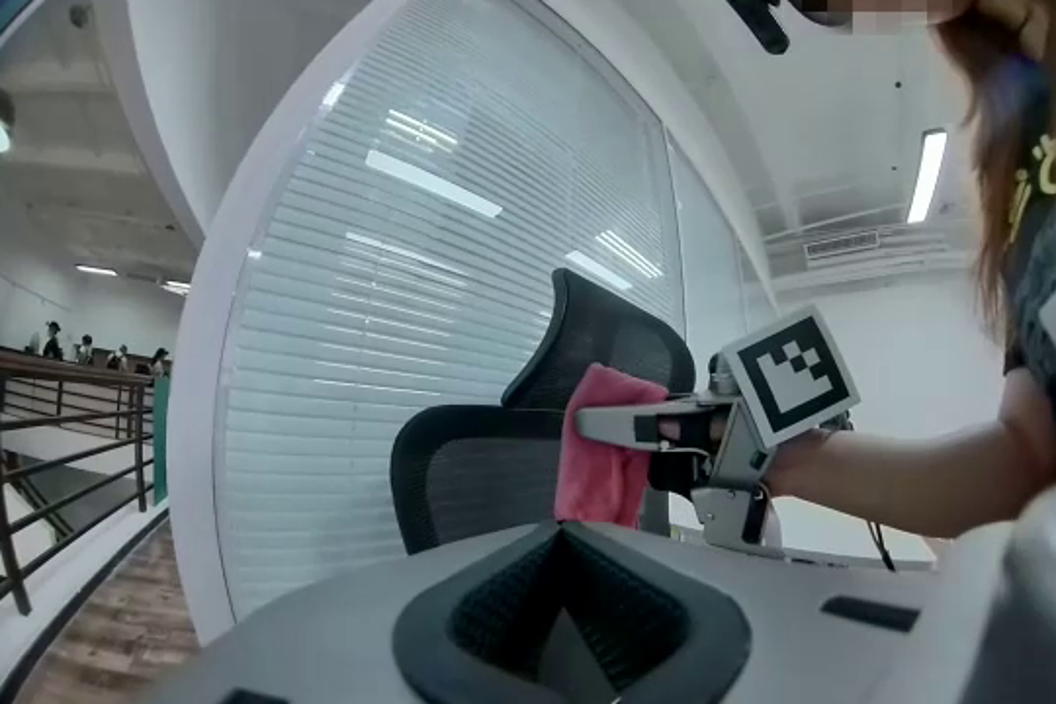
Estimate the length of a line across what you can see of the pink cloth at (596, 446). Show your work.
True size ≈ 7.3 cm
Endpoints: (562, 439), (650, 458)
Size in the image = √((650 − 562)² + (458 − 439)²) = 90 px
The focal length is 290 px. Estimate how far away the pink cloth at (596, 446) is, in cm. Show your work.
Distance from the camera = focal length × true size ÷ size in the image = 290 × 7.3 ÷ 90 = 23.5 cm
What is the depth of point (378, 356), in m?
0.345
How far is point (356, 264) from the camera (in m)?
0.327
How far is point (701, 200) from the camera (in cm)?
136.9
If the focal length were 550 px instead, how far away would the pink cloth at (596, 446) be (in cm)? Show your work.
Distance from the camera = focal length × true size ÷ size in the image = 550 × 7.3 ÷ 90 = 44.6 cm
